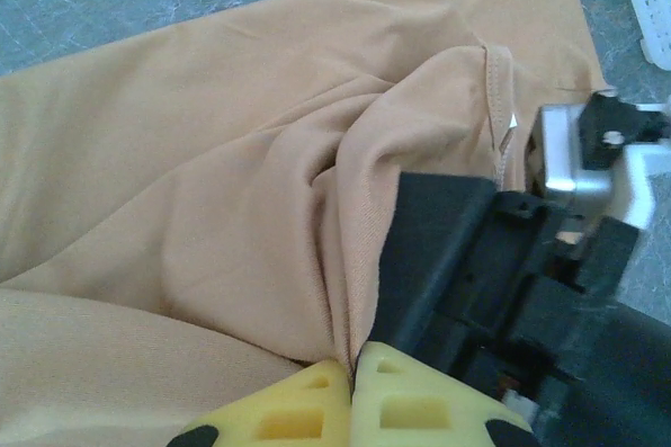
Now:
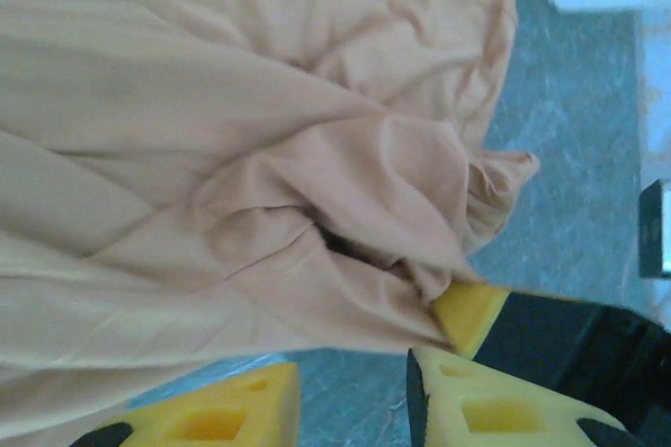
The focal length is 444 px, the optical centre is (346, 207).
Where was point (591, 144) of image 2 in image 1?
out of view
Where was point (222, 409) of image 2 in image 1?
on the gripper
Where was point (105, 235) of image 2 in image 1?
hidden
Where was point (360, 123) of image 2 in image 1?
hidden
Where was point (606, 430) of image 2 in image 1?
on the gripper
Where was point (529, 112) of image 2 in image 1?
hidden
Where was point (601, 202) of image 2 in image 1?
out of view
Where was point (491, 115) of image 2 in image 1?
hidden
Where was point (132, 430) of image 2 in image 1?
on the gripper
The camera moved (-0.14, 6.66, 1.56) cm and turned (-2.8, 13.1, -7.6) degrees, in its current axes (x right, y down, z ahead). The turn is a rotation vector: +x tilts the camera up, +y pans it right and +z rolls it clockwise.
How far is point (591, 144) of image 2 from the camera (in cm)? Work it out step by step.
Match in image 1: out of view, so can't triangulate
Depth: about 41.1 cm
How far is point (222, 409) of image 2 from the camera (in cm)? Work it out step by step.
Match in image 1: it moves with the camera, so can't triangulate
Depth: about 6.9 cm
